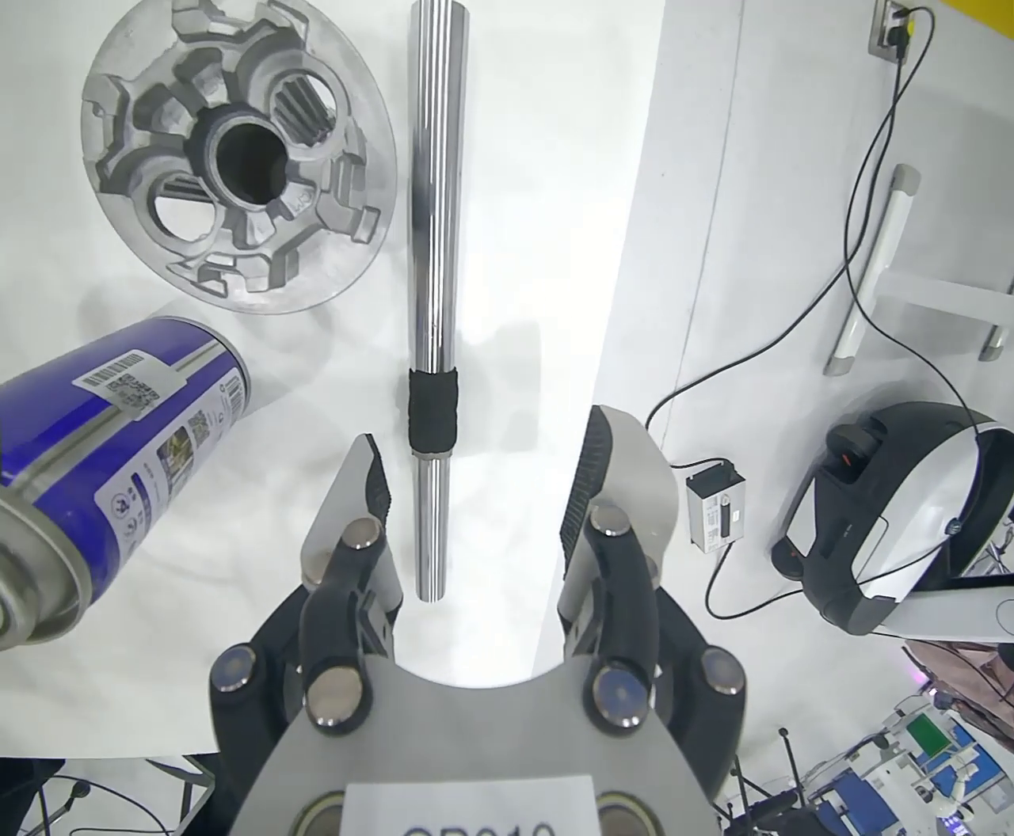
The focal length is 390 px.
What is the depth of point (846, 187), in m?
0.702
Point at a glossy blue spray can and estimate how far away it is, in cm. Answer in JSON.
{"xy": [117, 412], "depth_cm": 8.8}
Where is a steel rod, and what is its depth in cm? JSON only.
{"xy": [432, 197], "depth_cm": 11.9}
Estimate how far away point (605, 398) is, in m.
0.805
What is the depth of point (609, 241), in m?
0.138
